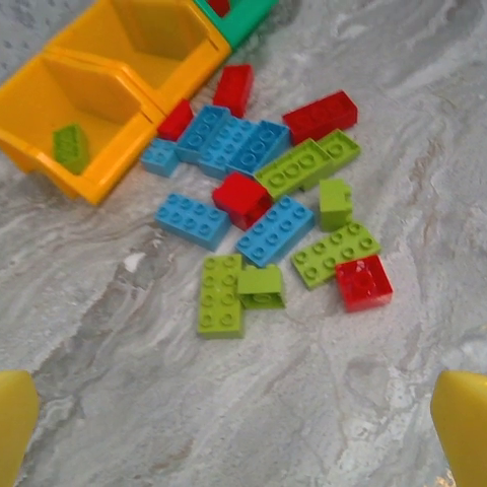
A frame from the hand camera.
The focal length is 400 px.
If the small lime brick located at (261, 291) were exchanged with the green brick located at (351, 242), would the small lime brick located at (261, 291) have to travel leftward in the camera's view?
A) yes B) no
B)

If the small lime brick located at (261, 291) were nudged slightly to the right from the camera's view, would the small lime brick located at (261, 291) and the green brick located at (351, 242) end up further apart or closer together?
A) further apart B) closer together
B)

